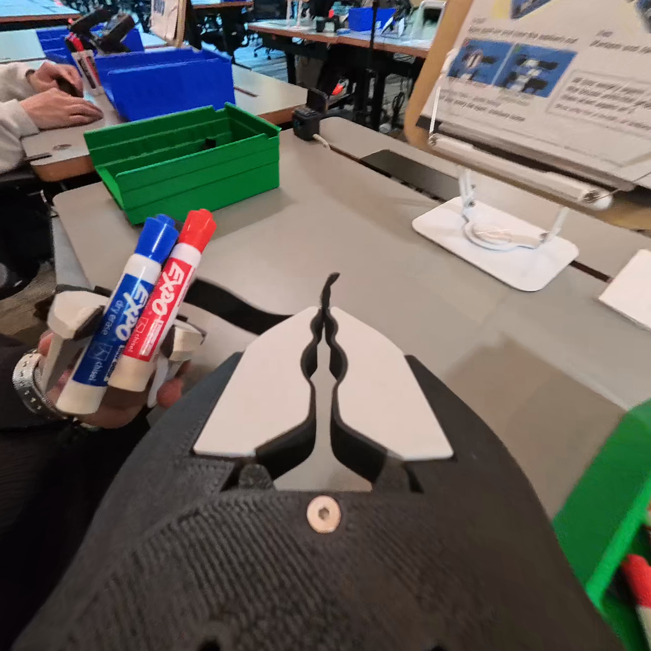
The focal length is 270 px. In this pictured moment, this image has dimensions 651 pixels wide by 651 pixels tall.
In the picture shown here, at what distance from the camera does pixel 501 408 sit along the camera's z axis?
28.4 cm

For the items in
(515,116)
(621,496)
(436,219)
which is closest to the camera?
(621,496)

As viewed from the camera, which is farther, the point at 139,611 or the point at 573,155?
the point at 573,155

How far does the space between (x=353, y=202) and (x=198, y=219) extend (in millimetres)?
416

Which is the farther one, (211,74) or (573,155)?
(211,74)

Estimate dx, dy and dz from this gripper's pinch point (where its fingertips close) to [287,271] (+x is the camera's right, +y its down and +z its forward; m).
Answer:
(-0.058, -0.075, 0.268)

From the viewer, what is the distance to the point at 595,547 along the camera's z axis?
148 mm

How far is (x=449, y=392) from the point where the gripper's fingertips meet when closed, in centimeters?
7.8

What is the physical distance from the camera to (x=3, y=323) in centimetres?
124.1

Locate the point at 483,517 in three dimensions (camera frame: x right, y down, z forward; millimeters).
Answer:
(31, 38, 54)

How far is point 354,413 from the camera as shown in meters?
0.075

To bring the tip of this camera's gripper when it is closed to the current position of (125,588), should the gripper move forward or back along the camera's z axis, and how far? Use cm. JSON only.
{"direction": "back", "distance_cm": 10.4}

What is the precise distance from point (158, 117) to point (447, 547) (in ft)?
2.412

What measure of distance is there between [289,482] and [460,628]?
0.233 meters

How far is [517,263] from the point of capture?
0.418m

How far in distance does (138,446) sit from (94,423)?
19.2 cm

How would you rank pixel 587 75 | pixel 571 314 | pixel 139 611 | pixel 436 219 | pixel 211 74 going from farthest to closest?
pixel 211 74
pixel 436 219
pixel 571 314
pixel 587 75
pixel 139 611

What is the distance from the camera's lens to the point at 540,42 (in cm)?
27.8

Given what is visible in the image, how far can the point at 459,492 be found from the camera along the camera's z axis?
0.190 ft

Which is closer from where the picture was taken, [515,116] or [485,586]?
[485,586]

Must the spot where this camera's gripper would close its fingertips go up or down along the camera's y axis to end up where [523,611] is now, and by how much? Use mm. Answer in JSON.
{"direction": "down", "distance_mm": 49}

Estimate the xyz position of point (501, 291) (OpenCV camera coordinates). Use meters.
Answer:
(0.250, -0.049, 0.388)

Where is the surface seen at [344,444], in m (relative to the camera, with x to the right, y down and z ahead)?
(0.005, 0.032, 0.073)

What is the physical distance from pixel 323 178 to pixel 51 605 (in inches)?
26.10

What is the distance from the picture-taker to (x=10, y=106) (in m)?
0.595

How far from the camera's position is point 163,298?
165mm
